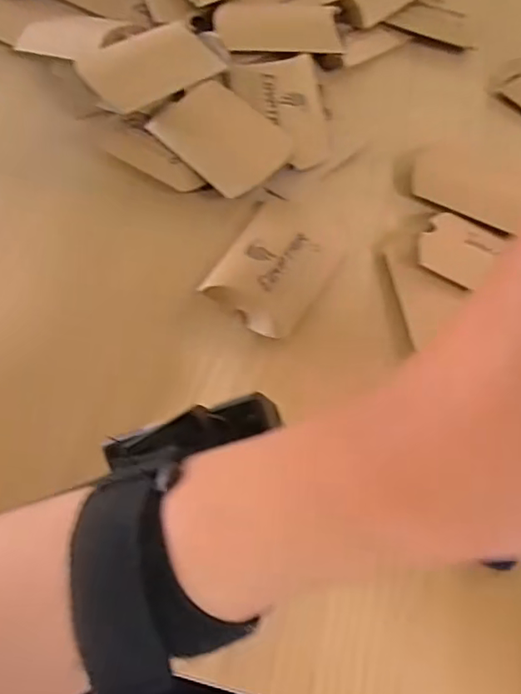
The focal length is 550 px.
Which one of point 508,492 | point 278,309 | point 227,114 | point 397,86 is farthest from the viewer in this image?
point 397,86

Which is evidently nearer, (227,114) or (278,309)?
(278,309)

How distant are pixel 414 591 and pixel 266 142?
265 mm

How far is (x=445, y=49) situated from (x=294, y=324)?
277mm

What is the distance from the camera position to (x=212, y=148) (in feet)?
1.127

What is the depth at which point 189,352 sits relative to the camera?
0.977 feet

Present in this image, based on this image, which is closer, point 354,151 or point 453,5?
point 354,151

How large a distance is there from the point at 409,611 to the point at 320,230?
207 mm

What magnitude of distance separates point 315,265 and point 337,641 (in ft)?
0.625

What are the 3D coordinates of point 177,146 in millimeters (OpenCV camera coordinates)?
(-52, -127, 345)

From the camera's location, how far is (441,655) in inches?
9.27

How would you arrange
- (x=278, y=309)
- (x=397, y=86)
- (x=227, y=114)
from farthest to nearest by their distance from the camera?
1. (x=397, y=86)
2. (x=227, y=114)
3. (x=278, y=309)

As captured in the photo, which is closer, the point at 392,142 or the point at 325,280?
the point at 325,280

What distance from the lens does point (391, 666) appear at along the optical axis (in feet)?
0.765

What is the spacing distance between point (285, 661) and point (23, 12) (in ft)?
1.552

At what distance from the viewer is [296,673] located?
0.231 m

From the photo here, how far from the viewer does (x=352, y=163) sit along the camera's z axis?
1.189ft

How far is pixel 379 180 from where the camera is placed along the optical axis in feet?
1.173

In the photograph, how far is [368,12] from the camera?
40.4 centimetres

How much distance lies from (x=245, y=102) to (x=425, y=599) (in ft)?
0.994

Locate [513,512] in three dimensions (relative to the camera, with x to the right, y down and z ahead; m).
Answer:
(0.054, 0.035, 0.117)

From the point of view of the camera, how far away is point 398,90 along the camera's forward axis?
0.398 metres

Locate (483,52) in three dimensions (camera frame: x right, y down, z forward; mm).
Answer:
(170, -224, 416)
